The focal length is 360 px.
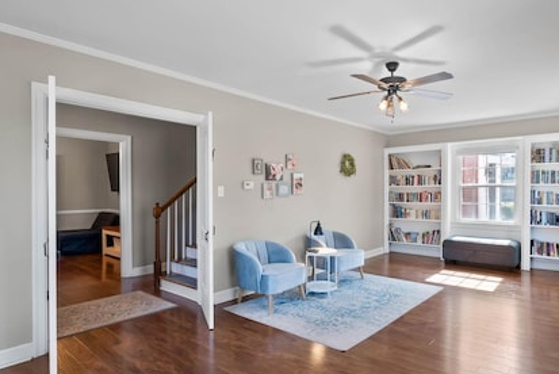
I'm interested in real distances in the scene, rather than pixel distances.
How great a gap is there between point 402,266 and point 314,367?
375 cm

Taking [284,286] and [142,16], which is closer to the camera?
[142,16]

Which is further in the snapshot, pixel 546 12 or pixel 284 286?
pixel 284 286

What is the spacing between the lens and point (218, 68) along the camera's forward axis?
12.4 feet

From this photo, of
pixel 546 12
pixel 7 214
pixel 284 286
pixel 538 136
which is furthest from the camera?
pixel 538 136

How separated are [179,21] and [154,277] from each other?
3715 millimetres

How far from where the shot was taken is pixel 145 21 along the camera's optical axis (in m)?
2.82

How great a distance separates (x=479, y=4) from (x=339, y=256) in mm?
3469

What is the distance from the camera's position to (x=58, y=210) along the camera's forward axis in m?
8.15

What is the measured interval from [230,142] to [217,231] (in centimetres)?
108

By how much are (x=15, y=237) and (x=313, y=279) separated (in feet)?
11.4

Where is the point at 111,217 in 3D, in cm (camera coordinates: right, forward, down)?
(-343, 798, 65)

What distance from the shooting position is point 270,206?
494 cm

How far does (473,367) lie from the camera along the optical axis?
8.29 feet

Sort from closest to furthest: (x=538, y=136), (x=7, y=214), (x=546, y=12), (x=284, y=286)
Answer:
(x=546, y=12) < (x=7, y=214) < (x=284, y=286) < (x=538, y=136)

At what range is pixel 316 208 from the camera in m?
5.64

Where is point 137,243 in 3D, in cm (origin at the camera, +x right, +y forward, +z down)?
(-213, 582, 88)

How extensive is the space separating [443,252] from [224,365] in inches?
180

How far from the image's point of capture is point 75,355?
3130 millimetres

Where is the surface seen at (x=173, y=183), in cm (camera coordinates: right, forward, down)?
(-170, 621, -5)

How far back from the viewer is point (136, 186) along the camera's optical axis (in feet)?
19.0

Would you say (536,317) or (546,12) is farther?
(536,317)

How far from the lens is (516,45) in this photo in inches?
110
